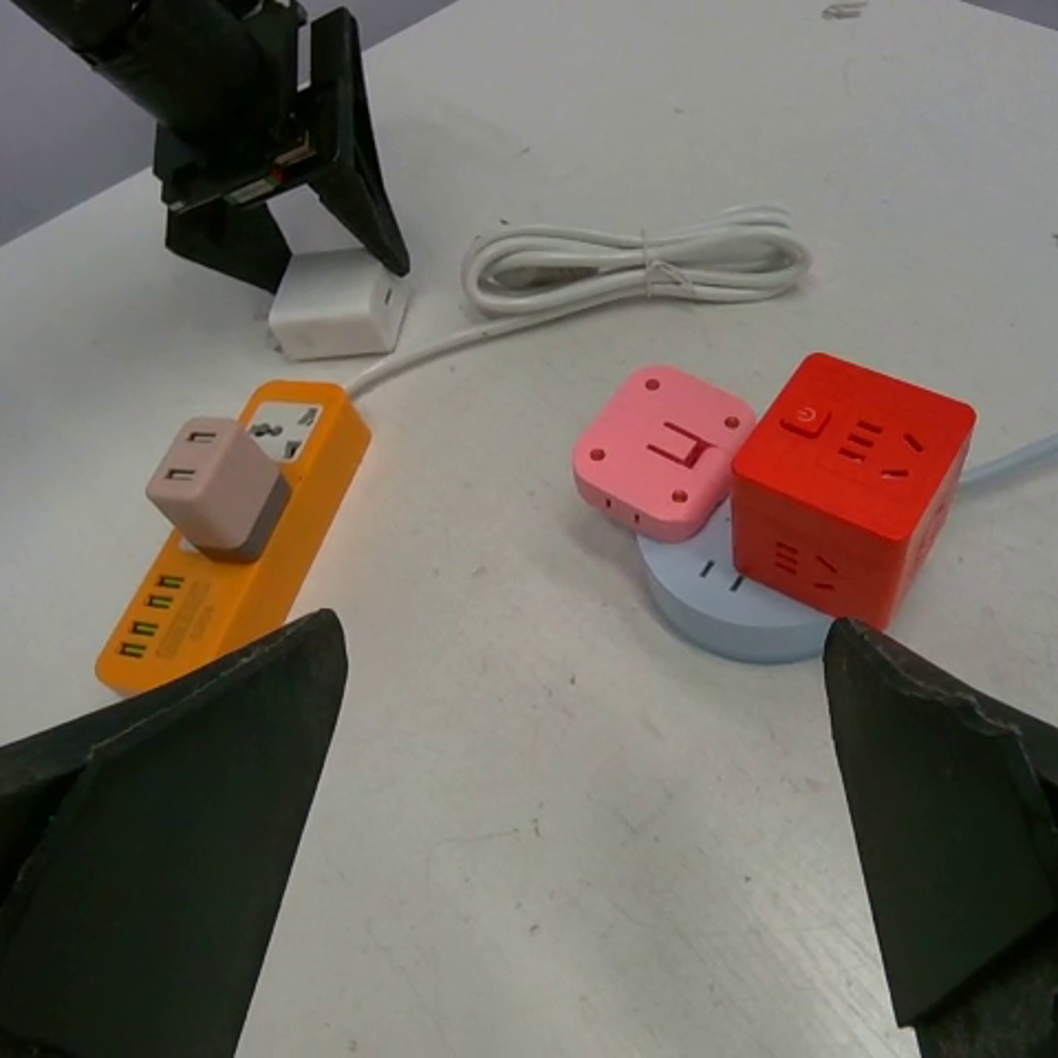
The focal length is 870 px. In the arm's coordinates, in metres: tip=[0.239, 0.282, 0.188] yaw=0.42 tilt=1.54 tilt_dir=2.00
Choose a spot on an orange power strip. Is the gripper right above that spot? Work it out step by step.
Orange power strip: at (199, 607)
Spot straight below the gripper: (673, 901)
Error right in the picture ≈ -0.182 m
Error up in the picture ≈ 0.108 m
Picture right, in the arm's axes = (cos(yaw), sin(yaw)) = (cos(0.42), sin(0.42)) = (0.913, 0.408)
Picture up, in the arm's axes = (-sin(yaw), cos(yaw)) = (-0.408, 0.913)
Move = error right × picture right + error up × picture up = -0.182 × (0.913, 0.408) + 0.108 × (-0.408, 0.913) = (-0.210, 0.024) m
New position = tip + move = (0.239, 0.282) + (-0.210, 0.024) = (0.029, 0.306) m
Distance to move = √((-0.210)² + 0.024²) = 0.211 m
Lined up (within 0.02 m)? 0.211 ≥ 0.02, so no
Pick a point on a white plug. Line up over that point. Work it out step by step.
White plug: at (340, 307)
Spot straight below the gripper: (673, 901)
Error right in the picture ≈ -0.156 m
Error up in the picture ≈ 0.280 m
Picture right, in the arm's axes = (cos(yaw), sin(yaw)) = (cos(0.42), sin(0.42)) = (0.913, 0.408)
Picture up, in the arm's axes = (-sin(yaw), cos(yaw)) = (-0.408, 0.913)
Move = error right × picture right + error up × picture up = -0.156 × (0.913, 0.408) + 0.280 × (-0.408, 0.913) = (-0.257, 0.192) m
New position = tip + move = (0.239, 0.282) + (-0.257, 0.192) = (-0.018, 0.474) m
Distance to move = √((-0.257)² + 0.192²) = 0.321 m
Lined up before the move (within 0.02 m)? 0.321 ≥ 0.02, so no
